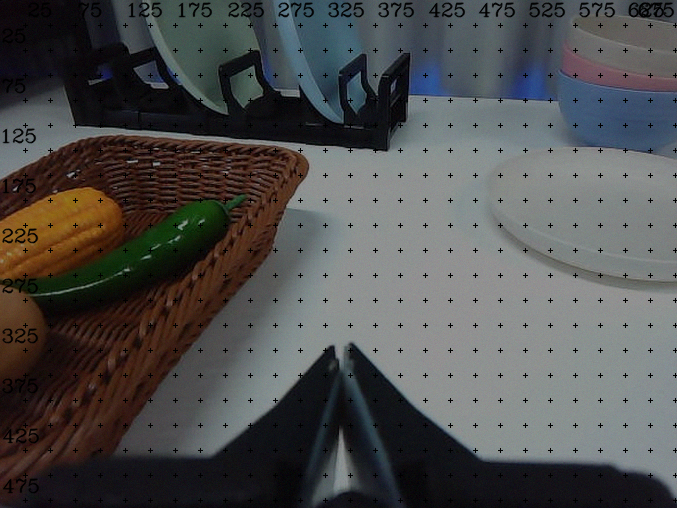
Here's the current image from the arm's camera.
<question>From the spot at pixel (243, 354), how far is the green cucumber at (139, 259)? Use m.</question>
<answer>0.087 metres</answer>
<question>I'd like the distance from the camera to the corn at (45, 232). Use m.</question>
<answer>0.301 metres</answer>
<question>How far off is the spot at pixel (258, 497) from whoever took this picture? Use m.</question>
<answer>0.053 metres</answer>
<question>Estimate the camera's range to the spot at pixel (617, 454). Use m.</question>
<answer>0.231 metres</answer>
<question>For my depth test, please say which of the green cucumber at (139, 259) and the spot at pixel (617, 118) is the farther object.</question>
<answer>the spot at pixel (617, 118)</answer>
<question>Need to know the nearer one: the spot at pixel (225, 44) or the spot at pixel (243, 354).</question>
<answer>the spot at pixel (243, 354)</answer>
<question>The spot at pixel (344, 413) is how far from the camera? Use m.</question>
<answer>0.115 metres</answer>
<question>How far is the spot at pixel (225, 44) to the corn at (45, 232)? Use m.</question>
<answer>0.427 metres</answer>
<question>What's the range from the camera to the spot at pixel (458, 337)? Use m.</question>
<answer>0.299 metres</answer>
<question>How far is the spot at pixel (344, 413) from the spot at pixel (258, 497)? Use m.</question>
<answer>0.064 metres</answer>
